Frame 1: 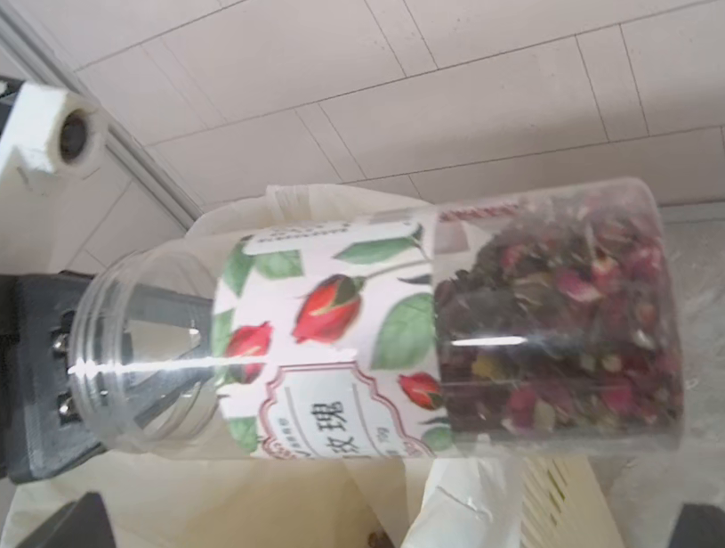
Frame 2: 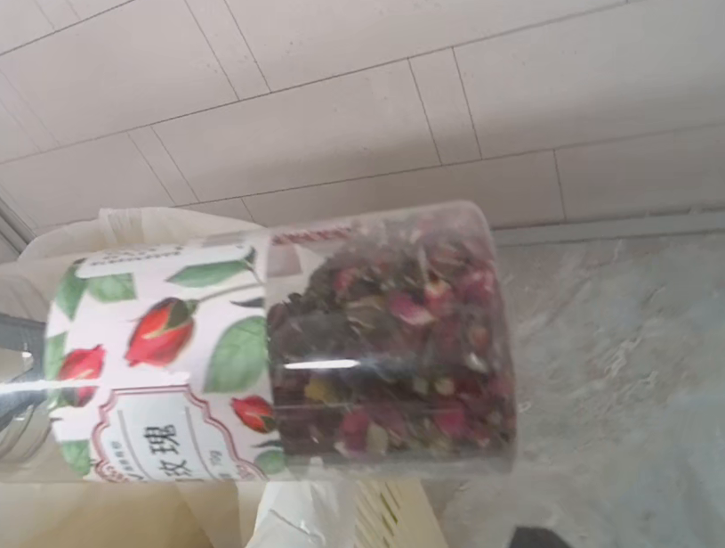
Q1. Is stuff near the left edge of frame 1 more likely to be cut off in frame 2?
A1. yes

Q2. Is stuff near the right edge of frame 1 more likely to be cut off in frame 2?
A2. no

